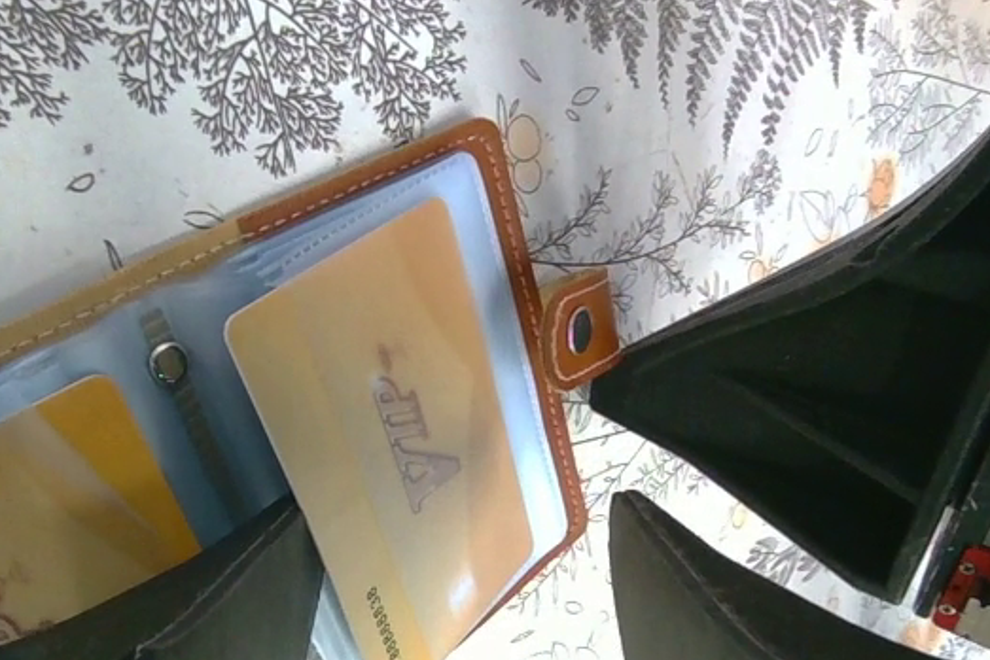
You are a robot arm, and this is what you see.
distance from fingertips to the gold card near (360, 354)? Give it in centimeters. approximately 3.4 cm
